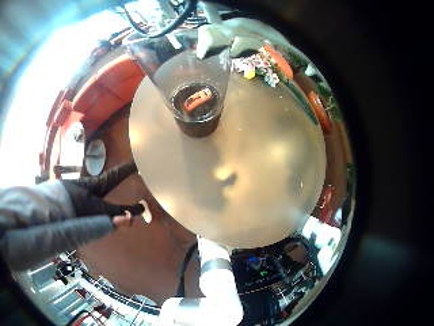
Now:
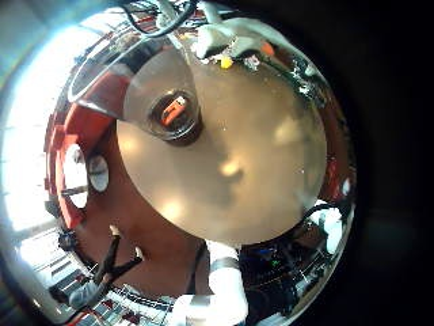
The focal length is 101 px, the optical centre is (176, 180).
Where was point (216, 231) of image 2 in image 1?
[211, 230]
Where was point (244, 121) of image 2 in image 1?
[255, 129]
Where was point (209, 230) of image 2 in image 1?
[204, 228]
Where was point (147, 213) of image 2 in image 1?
hidden
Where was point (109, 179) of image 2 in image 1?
[104, 166]
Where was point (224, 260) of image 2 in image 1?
[217, 261]
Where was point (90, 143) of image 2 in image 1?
[93, 125]
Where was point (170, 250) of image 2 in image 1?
[153, 248]
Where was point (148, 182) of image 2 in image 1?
[151, 168]
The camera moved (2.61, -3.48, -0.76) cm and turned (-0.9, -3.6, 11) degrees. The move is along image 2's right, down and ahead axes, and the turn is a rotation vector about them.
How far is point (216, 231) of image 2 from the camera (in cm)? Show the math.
In image 1: (211, 230)
Lens distortion: too large to triangulate
Depth by eye ~ 28.2 cm
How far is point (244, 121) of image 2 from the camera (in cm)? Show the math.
In image 1: (255, 129)
Lens distortion: too large to triangulate
Depth by eye ~ 21.7 cm
